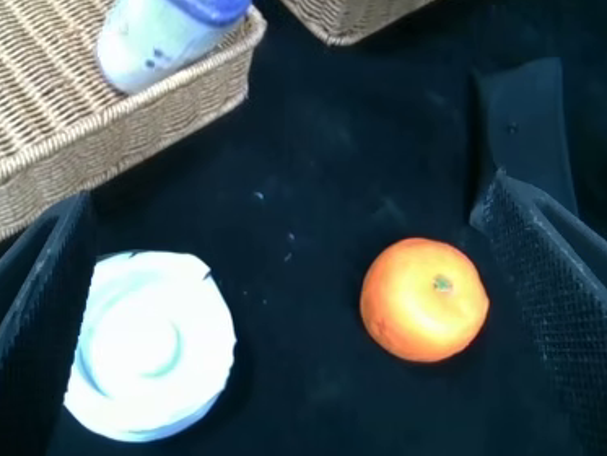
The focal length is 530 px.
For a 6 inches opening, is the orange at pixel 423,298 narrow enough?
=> Yes
